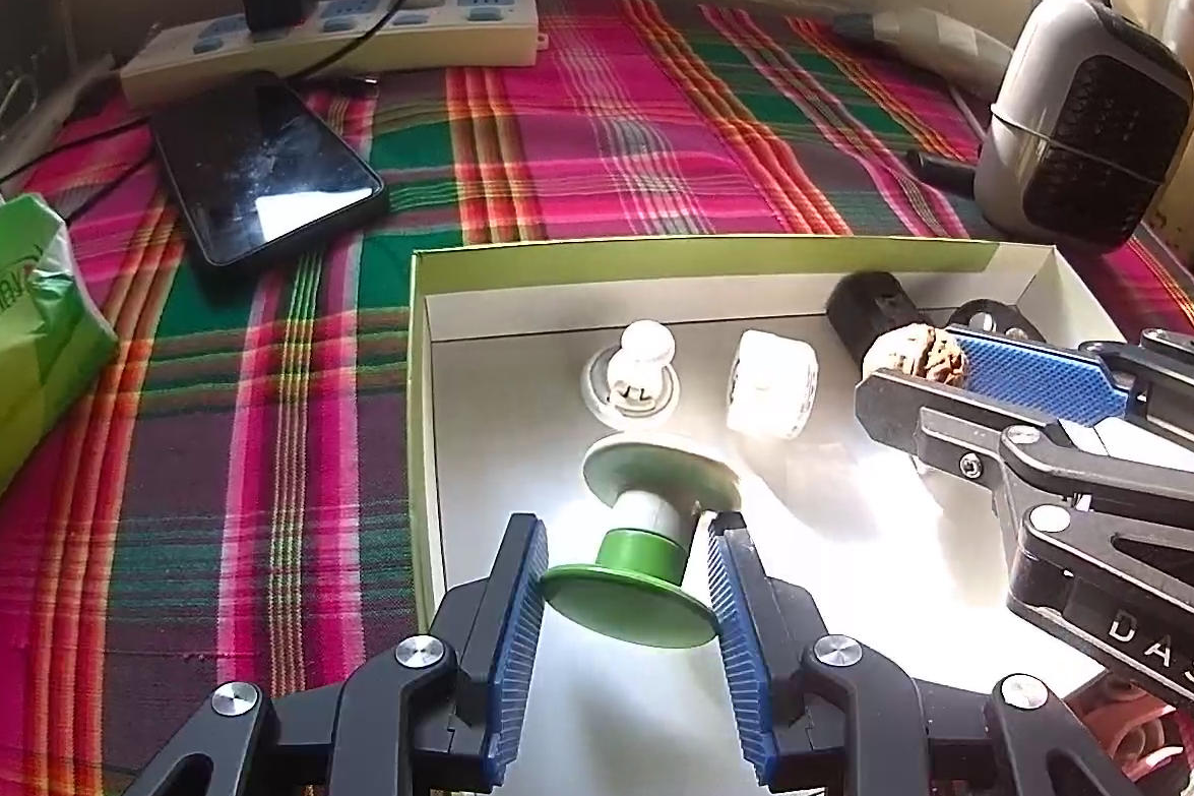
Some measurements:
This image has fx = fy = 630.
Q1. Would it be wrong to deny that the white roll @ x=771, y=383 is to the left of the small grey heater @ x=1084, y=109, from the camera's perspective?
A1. Yes.

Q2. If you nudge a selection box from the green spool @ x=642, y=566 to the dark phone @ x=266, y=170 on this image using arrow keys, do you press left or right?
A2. Left.

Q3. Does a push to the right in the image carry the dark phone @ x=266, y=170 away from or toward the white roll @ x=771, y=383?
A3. Toward.

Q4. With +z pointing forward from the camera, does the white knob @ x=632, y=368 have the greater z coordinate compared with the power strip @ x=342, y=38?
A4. No.

